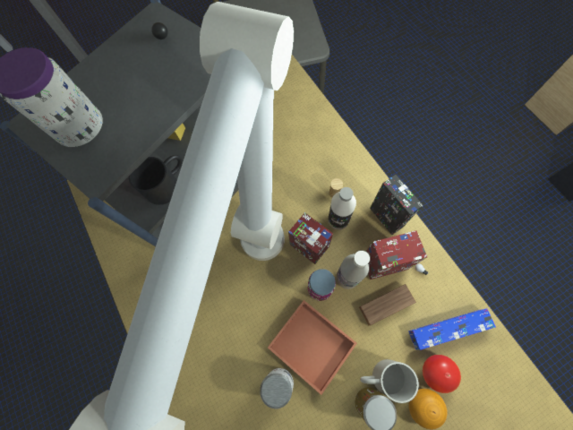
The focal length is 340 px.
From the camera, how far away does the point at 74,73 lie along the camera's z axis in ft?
2.104

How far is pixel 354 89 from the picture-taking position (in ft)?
6.060

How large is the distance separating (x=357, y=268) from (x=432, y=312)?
30.0 cm

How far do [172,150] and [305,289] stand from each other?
1.567 ft

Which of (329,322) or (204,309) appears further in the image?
(204,309)

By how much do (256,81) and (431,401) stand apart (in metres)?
0.724

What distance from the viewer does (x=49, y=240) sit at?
1631 millimetres

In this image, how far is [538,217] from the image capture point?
1.558m

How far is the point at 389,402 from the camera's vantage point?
0.675 m

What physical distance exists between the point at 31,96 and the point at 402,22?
6.816ft

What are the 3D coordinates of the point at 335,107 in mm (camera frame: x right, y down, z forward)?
(261, -578, 1813)

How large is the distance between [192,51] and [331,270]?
598 mm

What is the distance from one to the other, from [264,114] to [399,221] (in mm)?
474

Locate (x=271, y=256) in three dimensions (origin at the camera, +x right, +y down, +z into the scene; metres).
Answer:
(-0.039, 0.109, 0.886)

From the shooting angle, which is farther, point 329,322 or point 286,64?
point 329,322

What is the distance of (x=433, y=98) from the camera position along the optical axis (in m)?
1.804

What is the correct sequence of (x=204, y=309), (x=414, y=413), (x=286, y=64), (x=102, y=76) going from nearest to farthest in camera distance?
(x=286, y=64), (x=102, y=76), (x=414, y=413), (x=204, y=309)

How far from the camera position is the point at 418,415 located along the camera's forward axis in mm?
718

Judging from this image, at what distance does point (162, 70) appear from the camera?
2.079 ft

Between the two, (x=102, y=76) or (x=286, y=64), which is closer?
(x=286, y=64)

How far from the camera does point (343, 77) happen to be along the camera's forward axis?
6.158 feet

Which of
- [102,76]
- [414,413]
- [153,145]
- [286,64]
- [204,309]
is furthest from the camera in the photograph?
[204,309]

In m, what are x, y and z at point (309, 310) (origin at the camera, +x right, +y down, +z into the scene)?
(0.058, 0.241, 0.856)
